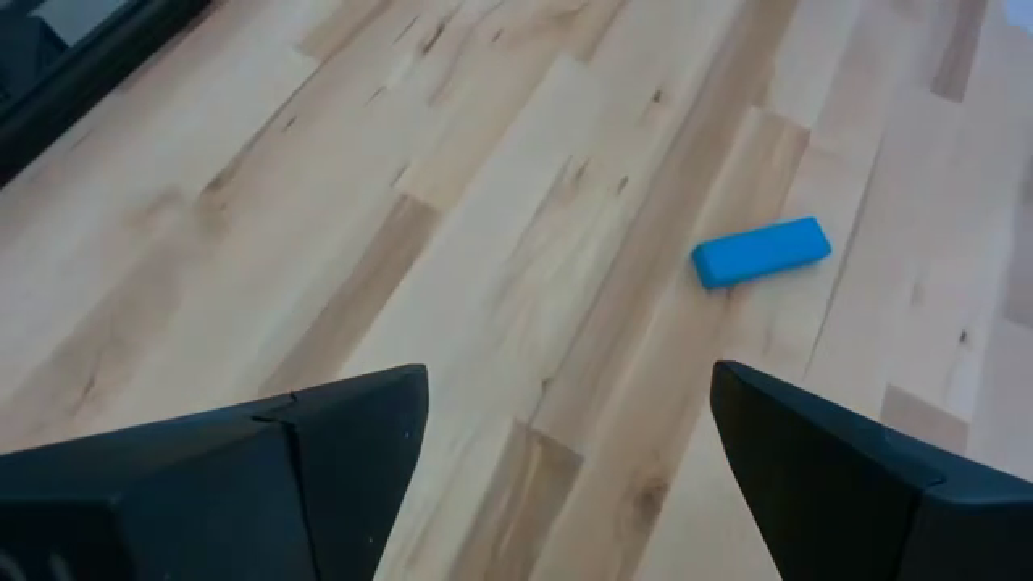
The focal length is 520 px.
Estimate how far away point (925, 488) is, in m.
0.057
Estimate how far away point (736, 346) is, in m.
0.289
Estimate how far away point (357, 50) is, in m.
0.348
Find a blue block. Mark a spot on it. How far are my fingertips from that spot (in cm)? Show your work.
Where the fingertips would meet: at (570, 387), depth ≈ 11.0 cm
Blue block: at (744, 257), depth ≈ 29.4 cm
Forward = object depth - fingertip depth = 29.4 - 11.0 = 18.4 cm
Right of the fingertips ≈ 11.6 cm
Down from the fingertips ≈ -4.1 cm
Straight-line distance = sqrt(forward^2 + right^2 + down^2) = sqrt(18.4^2 + 11.6^2 + (-4.1)^2) = 22.1 cm
